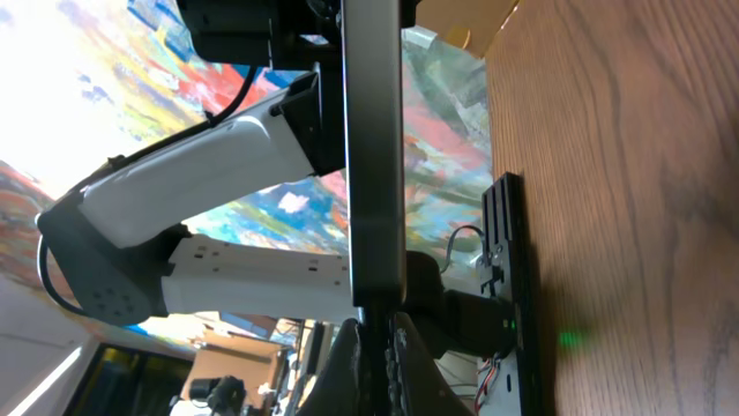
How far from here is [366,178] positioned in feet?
0.264

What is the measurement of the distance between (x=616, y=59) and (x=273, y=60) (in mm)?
348

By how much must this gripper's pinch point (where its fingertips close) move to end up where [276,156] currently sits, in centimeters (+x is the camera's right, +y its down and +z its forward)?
(-6.0, -6.8, 15.9)

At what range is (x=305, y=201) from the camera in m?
1.291

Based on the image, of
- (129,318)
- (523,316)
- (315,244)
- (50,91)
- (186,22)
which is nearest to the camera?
(186,22)

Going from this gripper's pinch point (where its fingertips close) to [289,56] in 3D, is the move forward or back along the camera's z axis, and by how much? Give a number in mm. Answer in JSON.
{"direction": "forward", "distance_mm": 143}

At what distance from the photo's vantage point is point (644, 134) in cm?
31.8

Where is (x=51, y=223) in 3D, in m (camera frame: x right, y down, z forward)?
(-0.227, 0.013, 0.268)

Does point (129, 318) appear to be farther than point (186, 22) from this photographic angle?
Yes

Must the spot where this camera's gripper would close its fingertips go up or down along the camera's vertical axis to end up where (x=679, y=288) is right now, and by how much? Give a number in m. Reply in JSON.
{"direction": "down", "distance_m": 0.022}

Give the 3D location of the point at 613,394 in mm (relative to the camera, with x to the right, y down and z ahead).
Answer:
(187, 142, 280)

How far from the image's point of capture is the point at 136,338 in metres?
3.965

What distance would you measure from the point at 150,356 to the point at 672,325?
16.809 ft

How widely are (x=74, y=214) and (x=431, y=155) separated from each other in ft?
2.778

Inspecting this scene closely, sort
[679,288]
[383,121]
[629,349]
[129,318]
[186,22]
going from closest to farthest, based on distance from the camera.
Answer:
[383,121]
[186,22]
[679,288]
[629,349]
[129,318]

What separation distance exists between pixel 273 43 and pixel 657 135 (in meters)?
0.310

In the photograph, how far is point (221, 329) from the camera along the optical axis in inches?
127.31

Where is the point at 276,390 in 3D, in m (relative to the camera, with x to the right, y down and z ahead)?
(-0.637, 1.307, 2.653)

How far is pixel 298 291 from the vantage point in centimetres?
32.5

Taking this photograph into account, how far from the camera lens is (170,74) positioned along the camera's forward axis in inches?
36.28

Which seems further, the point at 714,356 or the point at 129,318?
the point at 129,318

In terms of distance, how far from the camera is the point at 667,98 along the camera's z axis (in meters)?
0.306

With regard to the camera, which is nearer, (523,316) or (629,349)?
(629,349)

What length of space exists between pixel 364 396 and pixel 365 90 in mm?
58

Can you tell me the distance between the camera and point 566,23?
1.582ft

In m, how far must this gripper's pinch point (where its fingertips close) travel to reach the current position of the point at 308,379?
1.421
